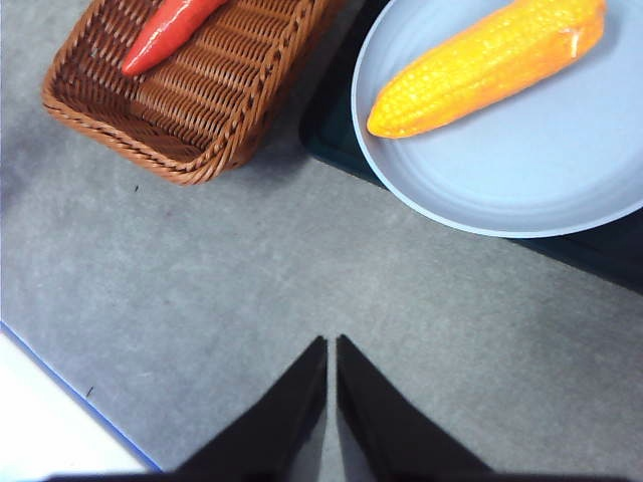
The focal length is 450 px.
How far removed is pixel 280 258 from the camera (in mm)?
303

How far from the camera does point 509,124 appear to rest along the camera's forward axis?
0.27 meters

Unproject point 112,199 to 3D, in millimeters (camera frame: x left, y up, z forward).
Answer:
(177, 33, 370)

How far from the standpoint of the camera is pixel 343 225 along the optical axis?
29.5 centimetres

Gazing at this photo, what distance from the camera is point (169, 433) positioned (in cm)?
29.7

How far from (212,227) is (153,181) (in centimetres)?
7.3

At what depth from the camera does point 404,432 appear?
7.4 centimetres

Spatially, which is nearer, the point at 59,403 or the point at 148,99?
the point at 59,403

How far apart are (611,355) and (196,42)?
35.5cm

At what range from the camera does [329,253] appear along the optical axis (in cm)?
29.3

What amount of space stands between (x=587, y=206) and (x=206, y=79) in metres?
0.28

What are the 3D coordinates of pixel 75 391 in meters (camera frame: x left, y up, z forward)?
(0.185, -0.111, 0.333)

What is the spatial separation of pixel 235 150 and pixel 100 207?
168 millimetres

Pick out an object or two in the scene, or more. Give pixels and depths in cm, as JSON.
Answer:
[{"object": "flat black tray", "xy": [332, 125], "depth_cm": 31.4}, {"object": "red-orange carrot", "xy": [166, 30], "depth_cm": 34.7}, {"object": "brown wicker basket", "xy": [202, 100], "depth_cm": 34.6}, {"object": "light blue plate", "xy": [522, 171], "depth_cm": 26.0}, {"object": "orange-yellow corn", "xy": [489, 65], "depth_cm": 24.2}]

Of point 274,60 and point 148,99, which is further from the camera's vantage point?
point 148,99

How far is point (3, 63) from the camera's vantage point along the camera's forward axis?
479mm

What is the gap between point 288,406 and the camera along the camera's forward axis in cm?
8.3

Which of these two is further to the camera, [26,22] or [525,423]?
[26,22]
